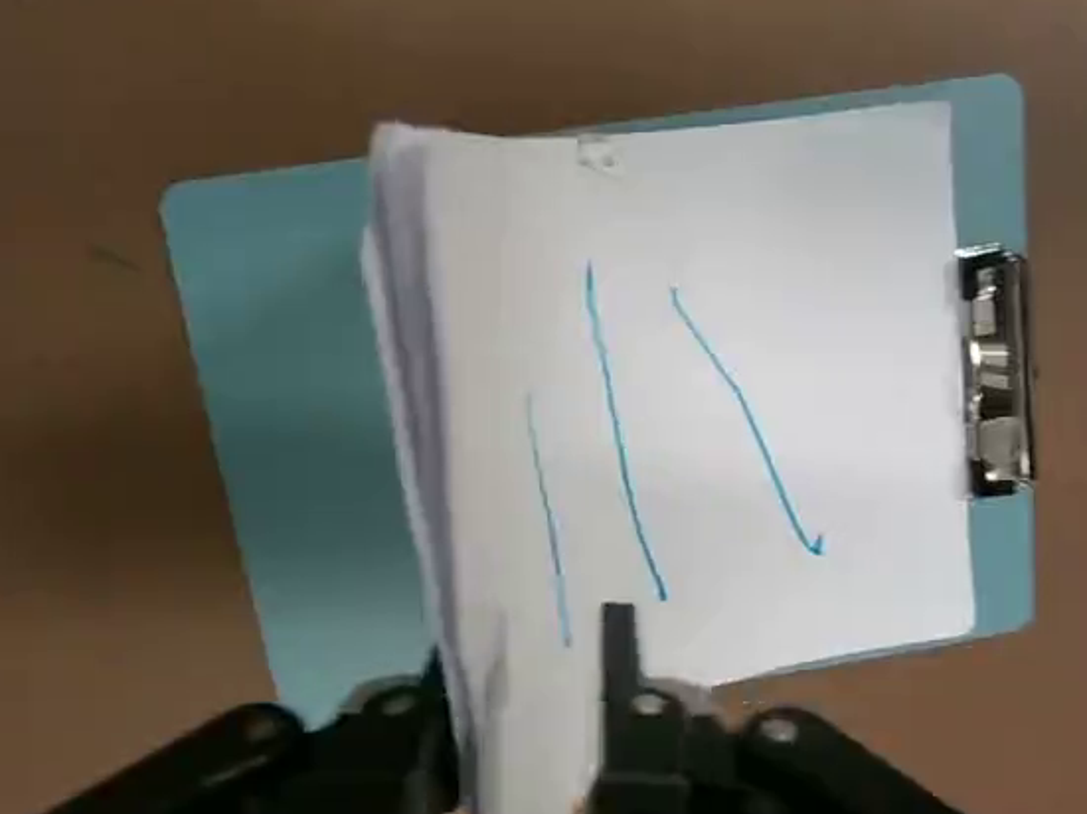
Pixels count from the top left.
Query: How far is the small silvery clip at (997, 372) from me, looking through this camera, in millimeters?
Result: Approximately 298 millimeters.
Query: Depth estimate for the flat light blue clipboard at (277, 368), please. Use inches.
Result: Approximately 10.8 inches.
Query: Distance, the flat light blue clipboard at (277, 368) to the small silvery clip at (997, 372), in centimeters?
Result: Approximately 27.2 centimeters.
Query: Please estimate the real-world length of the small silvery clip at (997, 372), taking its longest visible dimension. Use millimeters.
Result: Approximately 100 millimeters.
